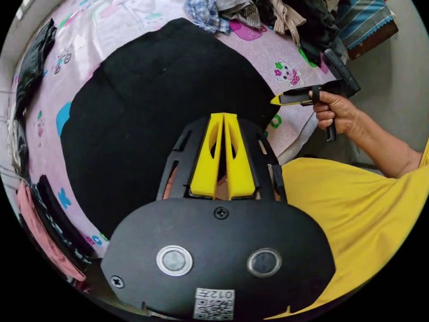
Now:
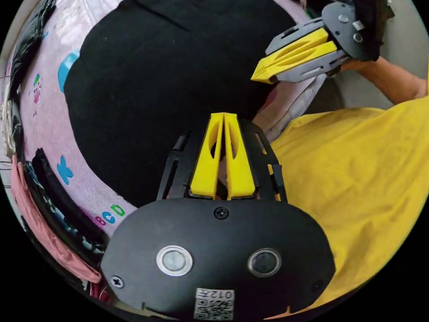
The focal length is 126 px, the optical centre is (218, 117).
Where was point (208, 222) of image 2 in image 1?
on the gripper
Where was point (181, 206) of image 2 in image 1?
on the gripper
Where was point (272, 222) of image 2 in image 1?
on the gripper
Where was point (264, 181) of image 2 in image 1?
on the gripper
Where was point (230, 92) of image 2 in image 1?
hidden
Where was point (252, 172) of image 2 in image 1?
on the gripper
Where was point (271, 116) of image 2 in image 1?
hidden
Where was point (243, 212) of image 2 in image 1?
on the gripper
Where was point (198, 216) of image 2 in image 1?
on the gripper
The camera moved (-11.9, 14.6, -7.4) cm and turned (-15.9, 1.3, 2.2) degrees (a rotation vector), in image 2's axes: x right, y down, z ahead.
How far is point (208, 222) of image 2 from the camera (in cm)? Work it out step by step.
Same point in image 1: it moves with the camera, so can't triangulate
Depth ≈ 4.3 cm
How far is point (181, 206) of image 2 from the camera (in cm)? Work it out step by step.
Same point in image 1: it moves with the camera, so can't triangulate
Depth ≈ 4.8 cm
